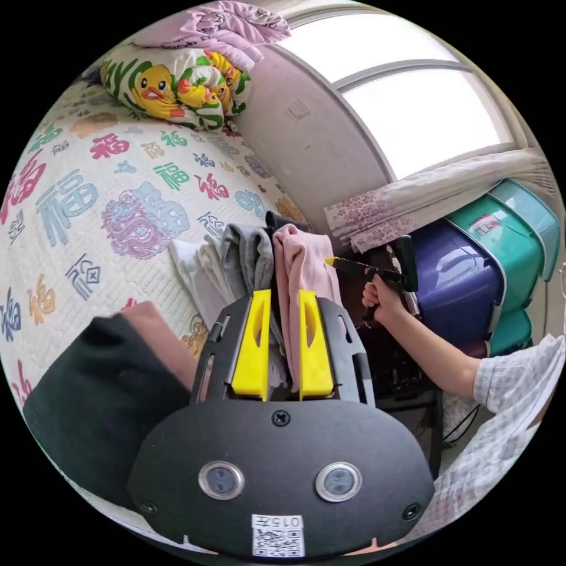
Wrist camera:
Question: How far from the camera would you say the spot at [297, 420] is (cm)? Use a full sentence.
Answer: The range from the camera to the spot at [297, 420] is 4.4 centimeters.

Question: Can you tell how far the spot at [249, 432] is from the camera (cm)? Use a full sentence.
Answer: The estimated depth of the spot at [249, 432] from the camera is 4.0 centimeters.

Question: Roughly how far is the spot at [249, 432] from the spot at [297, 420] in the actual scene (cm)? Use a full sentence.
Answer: The distance from the spot at [249, 432] to the spot at [297, 420] is 1.6 centimeters.

